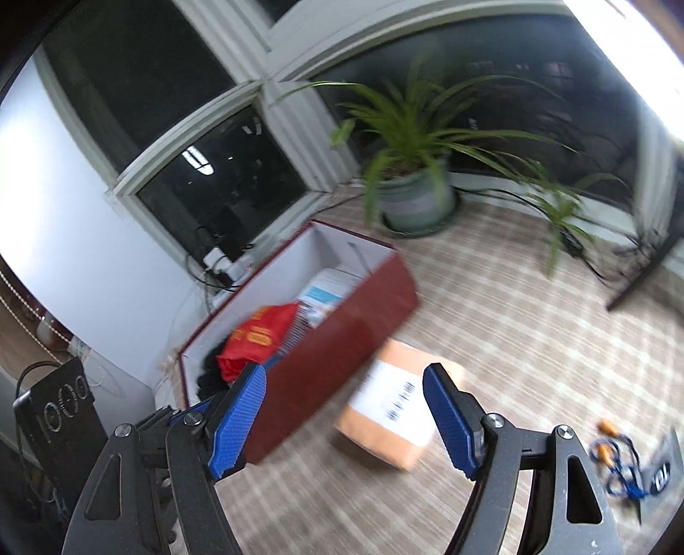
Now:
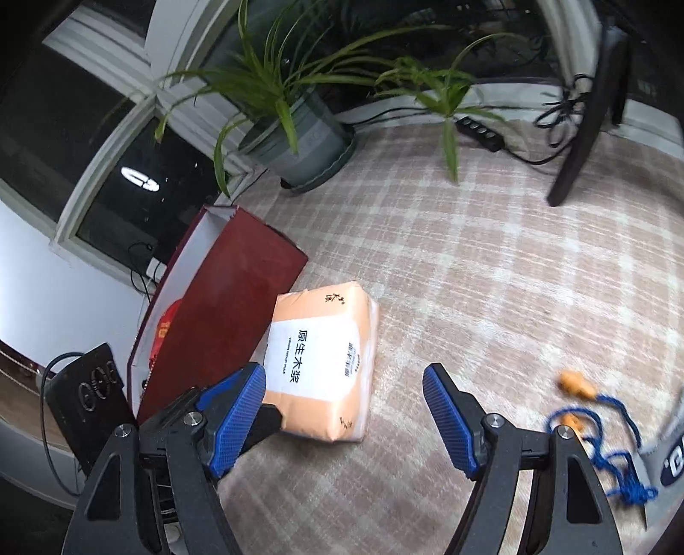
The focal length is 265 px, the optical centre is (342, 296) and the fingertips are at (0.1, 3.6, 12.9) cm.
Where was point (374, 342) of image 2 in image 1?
[485, 387]
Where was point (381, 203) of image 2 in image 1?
[489, 276]
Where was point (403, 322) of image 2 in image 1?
[507, 375]
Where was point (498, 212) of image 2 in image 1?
[575, 309]
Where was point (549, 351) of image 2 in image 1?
[594, 406]
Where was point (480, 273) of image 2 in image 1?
[561, 350]
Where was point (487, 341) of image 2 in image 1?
[560, 394]
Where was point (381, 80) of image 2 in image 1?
[512, 173]
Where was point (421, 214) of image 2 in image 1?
[523, 296]
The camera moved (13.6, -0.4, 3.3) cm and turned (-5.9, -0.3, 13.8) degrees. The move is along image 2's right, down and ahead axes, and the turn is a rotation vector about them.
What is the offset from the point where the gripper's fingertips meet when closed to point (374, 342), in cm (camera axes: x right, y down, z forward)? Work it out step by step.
Same point in image 1: (485, 387)
Lens distortion: too large to triangulate
Estimated depth: about 18.8 cm
Right of the camera = (x - centre x) * depth / focal length = (374 - 342) * 18.8 / 265 = 2.3 cm
Down from the camera = (y - centre y) * depth / focal length = (342 - 296) * 18.8 / 265 = 3.3 cm
From the fingertips = (right, down, depth) - fingertips = (2.3, 3.3, 18.8) - (0.1, 3.6, 12.9) = (2.2, -0.3, 5.9) cm
Between the fingers? no
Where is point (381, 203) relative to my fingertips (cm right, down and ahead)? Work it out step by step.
Same point in image 1: (489, 276)
Lens distortion: too large to triangulate
Estimated depth: about 26.1 cm
Right of the camera: about 4.0 cm
Down from the camera: about -9.7 cm
From the fingertips = (right, down, depth) - fingertips = (4.0, -9.7, 26.1) - (0.1, 3.6, 12.9) = (3.9, -13.3, 13.2) cm
Between the fingers? no
